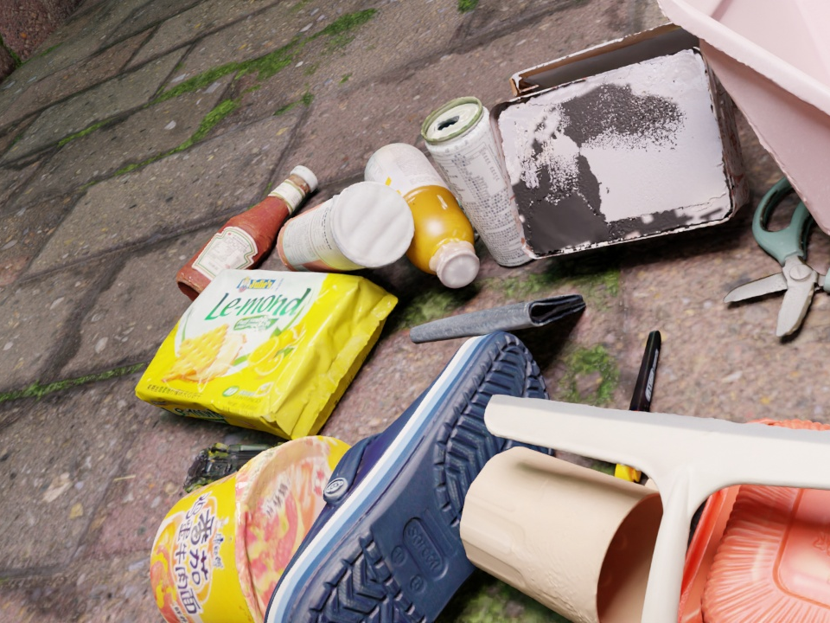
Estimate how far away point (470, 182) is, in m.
0.650
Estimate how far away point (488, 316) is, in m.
0.596
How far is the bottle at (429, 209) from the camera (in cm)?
73.5
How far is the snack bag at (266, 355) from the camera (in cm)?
73.6
